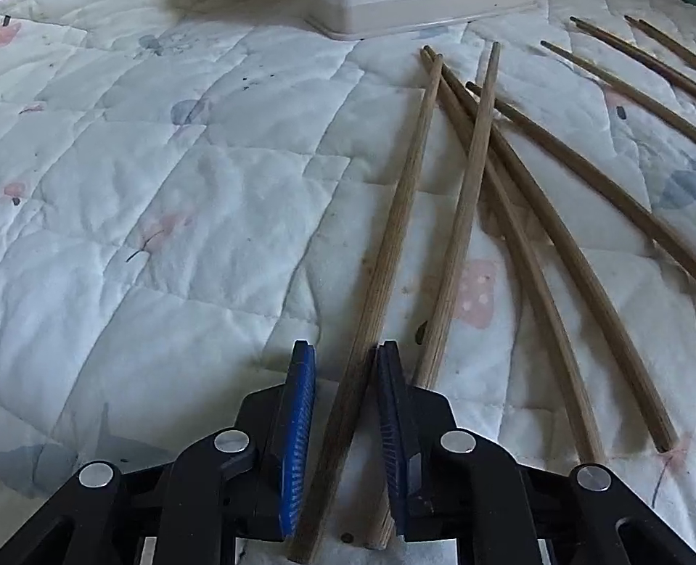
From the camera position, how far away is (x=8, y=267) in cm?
15.4

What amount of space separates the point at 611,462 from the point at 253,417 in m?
0.101

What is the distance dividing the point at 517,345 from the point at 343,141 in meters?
0.113

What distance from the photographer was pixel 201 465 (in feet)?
0.236

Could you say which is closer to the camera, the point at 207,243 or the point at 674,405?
the point at 674,405

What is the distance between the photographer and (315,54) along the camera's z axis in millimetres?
240

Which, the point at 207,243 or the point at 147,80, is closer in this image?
the point at 207,243

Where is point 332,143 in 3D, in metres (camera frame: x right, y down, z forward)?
(-0.007, -0.061, 0.189)

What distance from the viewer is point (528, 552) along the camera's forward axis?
2.03 inches

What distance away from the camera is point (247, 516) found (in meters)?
0.067

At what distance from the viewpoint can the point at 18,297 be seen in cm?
14.6

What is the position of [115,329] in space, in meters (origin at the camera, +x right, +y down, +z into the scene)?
(-0.079, 0.017, 0.137)

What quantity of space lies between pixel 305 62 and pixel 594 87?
6.81 inches

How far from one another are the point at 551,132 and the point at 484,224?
77 millimetres

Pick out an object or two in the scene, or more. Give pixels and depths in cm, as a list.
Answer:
- white quilted mat (113, 224): 16.6 cm

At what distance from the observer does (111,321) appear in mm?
139

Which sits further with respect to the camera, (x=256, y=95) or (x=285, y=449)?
(x=256, y=95)

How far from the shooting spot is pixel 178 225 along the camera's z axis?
16.4 centimetres
